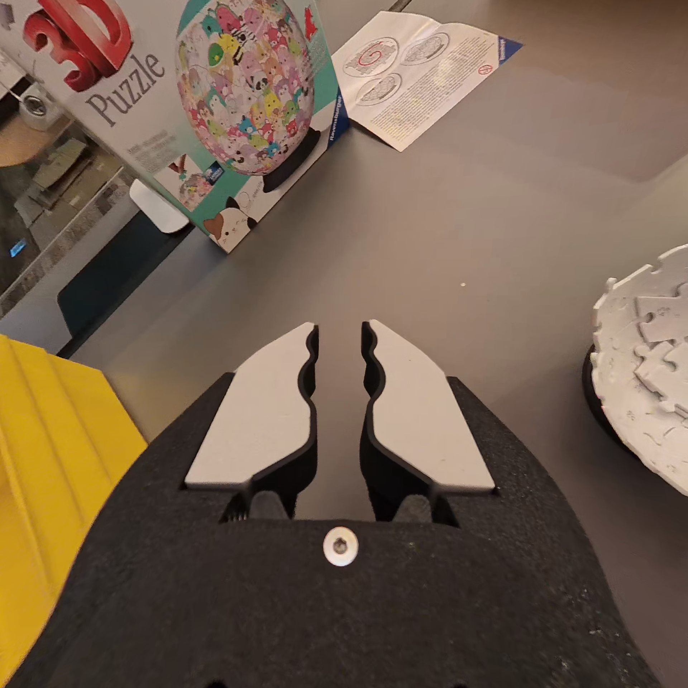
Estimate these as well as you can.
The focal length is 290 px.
**Question:** please estimate depth for the instruction sheet at (417, 74)
Measure in inches.
**Answer:** 11.6in

**Question:** Depth ordering question: the puzzle ball at (648, 376) in front of pixel (463, 157) relative to the camera?
**Answer:** yes

**Question:** the depth at the grey table at (447, 242)? Measure in inches.
**Answer:** 8.8in

**Question:** Quick one: depth of pixel (21, 8)? Measure in inches.
**Answer:** 5.7in

**Question:** Find the difference in distance from the camera, pixel (258, 25) versus the yellow bin at (48, 484). Measure in inches.
**Answer:** 2.3in

**Question:** For the log: distance between the puzzle ball at (648, 376) and pixel (463, 157)? Measure in inches.
**Answer:** 8.3in

